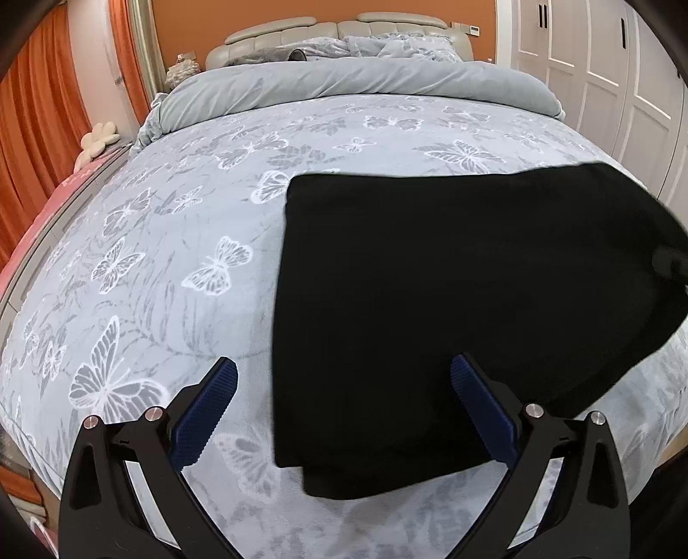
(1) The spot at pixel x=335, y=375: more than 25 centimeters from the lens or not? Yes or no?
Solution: no
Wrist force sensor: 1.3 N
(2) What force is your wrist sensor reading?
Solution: 1.3 N
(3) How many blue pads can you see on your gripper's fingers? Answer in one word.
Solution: Two
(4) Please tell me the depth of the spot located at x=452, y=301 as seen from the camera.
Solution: 14.3 centimeters
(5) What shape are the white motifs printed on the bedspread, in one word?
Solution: Butterflies
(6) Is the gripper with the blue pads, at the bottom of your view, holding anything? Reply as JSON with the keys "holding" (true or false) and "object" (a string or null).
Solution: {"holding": false, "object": null}
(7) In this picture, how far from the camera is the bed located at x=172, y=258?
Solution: 26.1 centimeters
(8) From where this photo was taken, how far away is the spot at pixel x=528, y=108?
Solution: 68.2 centimeters
